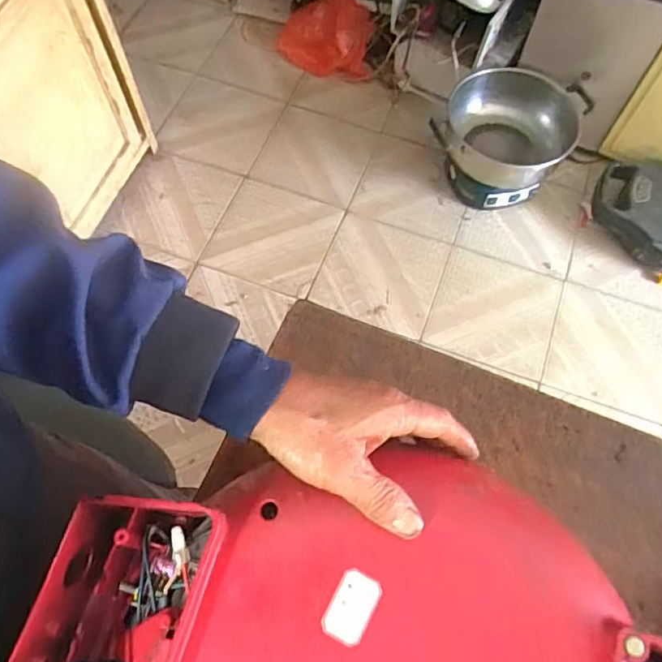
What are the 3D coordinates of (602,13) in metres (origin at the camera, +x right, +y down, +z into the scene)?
(0.663, -0.775, 1.384)

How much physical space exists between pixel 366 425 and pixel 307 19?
1.711 meters

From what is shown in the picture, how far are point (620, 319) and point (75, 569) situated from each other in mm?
1447

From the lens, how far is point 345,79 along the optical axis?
1.807 m

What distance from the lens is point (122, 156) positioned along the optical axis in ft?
4.954

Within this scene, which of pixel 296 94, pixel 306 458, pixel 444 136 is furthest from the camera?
pixel 296 94

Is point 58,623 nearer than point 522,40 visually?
Yes

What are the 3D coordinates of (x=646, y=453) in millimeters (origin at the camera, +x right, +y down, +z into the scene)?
(261, 101, 467)

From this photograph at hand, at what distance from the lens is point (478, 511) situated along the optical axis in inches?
13.94

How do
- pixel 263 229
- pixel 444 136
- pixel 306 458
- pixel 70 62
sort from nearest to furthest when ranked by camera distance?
pixel 306 458
pixel 70 62
pixel 444 136
pixel 263 229

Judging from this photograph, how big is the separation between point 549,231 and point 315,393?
4.516ft

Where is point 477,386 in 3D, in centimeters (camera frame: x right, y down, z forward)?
(12.8, 4.8, 49.4)

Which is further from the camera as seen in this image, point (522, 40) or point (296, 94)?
point (296, 94)

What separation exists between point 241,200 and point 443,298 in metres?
0.628

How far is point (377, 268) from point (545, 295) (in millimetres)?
437

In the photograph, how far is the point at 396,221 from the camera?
1550 millimetres

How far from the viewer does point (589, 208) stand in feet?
5.028

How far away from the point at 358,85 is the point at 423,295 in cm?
79.2

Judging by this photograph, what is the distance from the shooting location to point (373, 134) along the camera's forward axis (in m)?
1.720

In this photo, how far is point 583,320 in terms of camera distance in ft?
4.835

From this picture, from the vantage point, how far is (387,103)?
1784 mm

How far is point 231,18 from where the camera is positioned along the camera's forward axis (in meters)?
1.893

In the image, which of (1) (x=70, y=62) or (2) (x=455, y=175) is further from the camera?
(2) (x=455, y=175)
